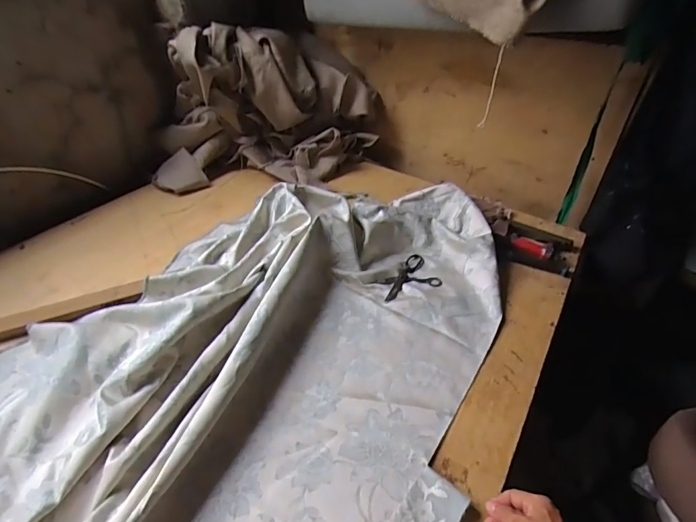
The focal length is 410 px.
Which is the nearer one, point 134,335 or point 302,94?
point 134,335

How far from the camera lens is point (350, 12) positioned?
1140mm

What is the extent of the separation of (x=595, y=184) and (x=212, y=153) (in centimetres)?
118.5

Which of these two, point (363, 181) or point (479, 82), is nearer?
point (479, 82)

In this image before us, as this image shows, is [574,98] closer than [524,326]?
No

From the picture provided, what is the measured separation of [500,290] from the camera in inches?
38.86

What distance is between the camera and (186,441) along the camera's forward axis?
62.2 centimetres

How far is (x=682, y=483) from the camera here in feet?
2.698

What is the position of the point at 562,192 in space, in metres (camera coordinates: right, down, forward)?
(0.655, -0.208, 1.254)

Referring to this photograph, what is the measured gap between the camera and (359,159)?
4.853 ft

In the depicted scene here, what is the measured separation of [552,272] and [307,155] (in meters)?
0.809

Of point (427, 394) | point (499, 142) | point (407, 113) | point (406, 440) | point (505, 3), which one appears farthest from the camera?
point (407, 113)

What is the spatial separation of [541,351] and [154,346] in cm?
76.0

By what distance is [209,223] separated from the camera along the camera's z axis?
3.833 ft

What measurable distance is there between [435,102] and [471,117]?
130 millimetres

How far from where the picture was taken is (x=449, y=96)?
4.294 ft

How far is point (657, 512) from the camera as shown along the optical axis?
89.8cm

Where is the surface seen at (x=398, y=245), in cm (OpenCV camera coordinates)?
(13.2, -3.9, 107.1)

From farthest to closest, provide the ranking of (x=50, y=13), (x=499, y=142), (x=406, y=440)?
1. (x=499, y=142)
2. (x=50, y=13)
3. (x=406, y=440)

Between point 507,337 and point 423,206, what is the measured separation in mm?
465

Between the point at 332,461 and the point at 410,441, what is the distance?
0.445 ft

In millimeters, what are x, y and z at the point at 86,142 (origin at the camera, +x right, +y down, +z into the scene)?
(-763, -345, 1198)

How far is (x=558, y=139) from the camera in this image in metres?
1.196
